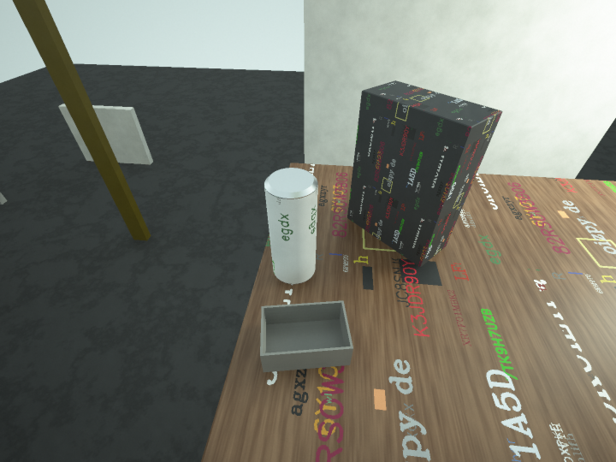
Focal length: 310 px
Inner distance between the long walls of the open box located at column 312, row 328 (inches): 1.9 in
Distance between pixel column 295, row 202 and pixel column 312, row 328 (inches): 5.4 in
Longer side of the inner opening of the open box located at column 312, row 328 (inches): 3.1 in
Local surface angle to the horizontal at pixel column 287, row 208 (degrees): 90 deg
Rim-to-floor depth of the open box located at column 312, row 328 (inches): 1.2 in
